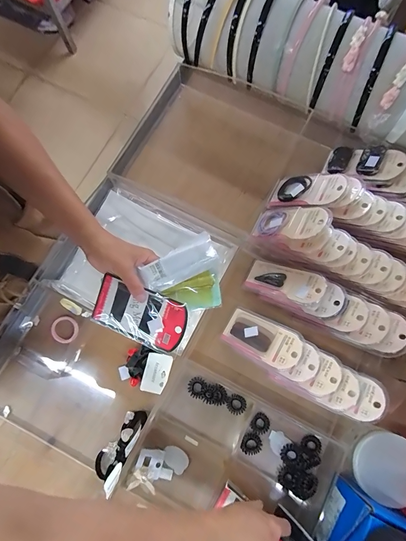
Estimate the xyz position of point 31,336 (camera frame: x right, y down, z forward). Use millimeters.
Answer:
(-323, 128, 537)

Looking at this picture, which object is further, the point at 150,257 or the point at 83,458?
the point at 83,458

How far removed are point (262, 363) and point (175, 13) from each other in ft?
2.10

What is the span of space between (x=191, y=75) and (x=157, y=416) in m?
0.70

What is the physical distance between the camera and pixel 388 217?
487mm

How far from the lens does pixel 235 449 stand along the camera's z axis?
0.45 m

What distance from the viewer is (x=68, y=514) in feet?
0.82

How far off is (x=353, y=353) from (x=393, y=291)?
12.3 centimetres

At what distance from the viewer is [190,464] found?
44.8cm

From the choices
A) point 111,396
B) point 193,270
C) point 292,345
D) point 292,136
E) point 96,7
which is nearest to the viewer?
point 193,270

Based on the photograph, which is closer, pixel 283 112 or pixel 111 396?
pixel 111 396

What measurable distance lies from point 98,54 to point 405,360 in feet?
6.80

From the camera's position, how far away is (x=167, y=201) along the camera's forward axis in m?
0.54

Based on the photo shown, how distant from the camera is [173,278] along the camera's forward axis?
0.40m

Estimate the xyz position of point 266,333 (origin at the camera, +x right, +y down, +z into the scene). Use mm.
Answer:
(104, 106, 458)

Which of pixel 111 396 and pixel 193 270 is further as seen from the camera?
pixel 111 396

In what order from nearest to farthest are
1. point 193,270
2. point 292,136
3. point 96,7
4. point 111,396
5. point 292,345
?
point 193,270 → point 292,345 → point 111,396 → point 292,136 → point 96,7

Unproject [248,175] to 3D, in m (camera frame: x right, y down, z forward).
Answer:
(0.094, -0.189, 0.600)

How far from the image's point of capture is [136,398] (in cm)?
48.8

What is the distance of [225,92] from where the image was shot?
0.66 m

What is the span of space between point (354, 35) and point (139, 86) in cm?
148.7

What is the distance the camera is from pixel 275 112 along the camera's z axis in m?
0.64

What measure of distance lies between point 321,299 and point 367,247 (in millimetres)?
116
